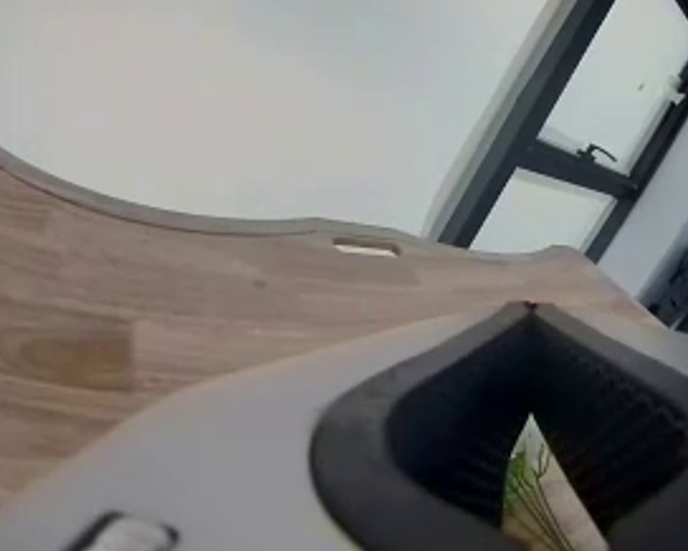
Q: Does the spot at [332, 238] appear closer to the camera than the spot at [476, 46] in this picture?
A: yes
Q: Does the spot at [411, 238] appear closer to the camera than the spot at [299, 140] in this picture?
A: yes
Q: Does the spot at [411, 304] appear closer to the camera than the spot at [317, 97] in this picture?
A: yes
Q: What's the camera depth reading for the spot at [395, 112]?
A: approximately 89.9 cm
